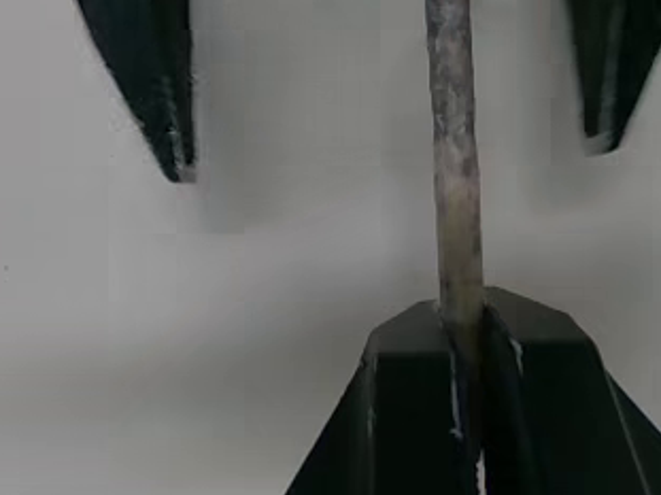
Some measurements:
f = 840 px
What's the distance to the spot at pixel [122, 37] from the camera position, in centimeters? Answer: Roughly 9.2 cm
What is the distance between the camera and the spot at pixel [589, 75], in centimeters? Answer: Roughly 9.7 cm
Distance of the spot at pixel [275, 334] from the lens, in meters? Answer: Roughly 0.133 m
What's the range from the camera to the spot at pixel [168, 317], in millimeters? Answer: Roughly 134 mm
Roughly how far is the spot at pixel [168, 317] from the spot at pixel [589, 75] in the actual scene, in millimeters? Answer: Roughly 74 mm
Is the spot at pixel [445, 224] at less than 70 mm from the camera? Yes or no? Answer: No
